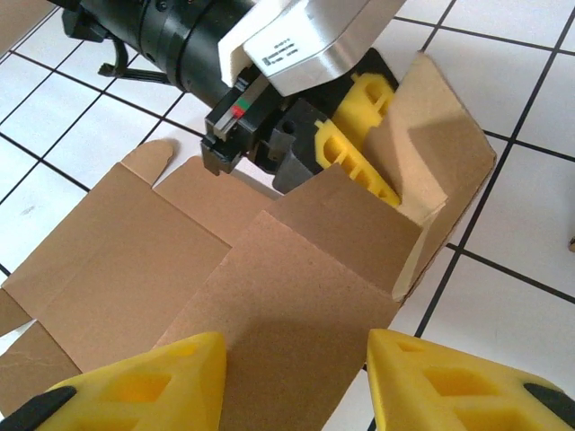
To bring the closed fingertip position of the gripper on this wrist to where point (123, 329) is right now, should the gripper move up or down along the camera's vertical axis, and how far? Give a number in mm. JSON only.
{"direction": "down", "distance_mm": 51}

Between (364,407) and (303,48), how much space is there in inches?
7.96

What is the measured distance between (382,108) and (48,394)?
0.167 meters

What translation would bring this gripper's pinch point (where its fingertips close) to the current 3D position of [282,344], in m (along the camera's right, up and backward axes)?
(-0.003, 0.000, -0.004)

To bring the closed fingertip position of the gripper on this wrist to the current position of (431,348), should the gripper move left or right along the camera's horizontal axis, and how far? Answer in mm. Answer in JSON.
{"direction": "right", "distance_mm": 30}

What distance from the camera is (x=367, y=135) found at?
0.571ft

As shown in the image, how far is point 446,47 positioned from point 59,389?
36.8 centimetres

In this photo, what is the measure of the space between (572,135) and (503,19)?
0.134 meters

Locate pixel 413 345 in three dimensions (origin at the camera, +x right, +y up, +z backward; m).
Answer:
(0.028, -0.028, -0.079)

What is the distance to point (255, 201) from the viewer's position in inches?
11.57

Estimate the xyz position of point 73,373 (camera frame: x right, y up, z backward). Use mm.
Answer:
(-162, -117, -266)

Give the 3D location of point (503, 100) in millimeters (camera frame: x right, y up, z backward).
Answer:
(175, 97, -285)

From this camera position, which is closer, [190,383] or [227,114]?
[190,383]

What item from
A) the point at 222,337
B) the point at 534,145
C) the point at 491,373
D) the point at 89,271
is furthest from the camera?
the point at 89,271

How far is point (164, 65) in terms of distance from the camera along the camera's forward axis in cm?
18.1

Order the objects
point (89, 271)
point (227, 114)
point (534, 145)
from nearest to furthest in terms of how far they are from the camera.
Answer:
point (227, 114) < point (534, 145) < point (89, 271)

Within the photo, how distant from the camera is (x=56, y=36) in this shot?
0.471 metres

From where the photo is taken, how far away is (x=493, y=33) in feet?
1.032

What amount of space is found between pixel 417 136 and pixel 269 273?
89 mm

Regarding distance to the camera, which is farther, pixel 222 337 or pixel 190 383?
pixel 222 337

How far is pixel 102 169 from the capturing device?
0.348m

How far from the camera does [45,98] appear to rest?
0.417 metres

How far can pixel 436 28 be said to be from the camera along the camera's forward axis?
33.2cm

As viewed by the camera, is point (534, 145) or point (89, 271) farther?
point (89, 271)

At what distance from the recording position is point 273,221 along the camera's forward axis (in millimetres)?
109

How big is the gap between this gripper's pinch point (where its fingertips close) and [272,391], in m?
0.013

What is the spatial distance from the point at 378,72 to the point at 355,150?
0.145 feet
